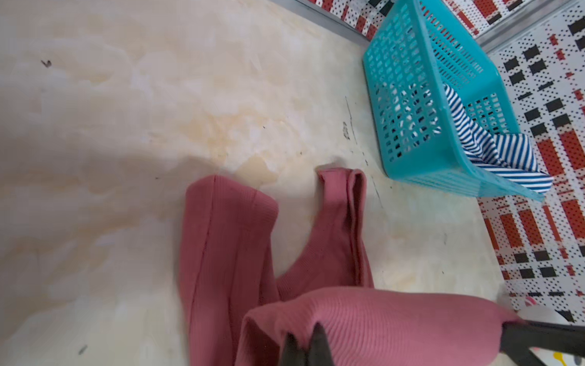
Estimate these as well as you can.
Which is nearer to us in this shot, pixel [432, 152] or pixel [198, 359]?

pixel [198, 359]

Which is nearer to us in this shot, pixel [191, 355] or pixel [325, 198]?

pixel [191, 355]

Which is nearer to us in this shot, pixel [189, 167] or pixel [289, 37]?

pixel [189, 167]

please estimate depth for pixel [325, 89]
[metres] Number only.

0.319

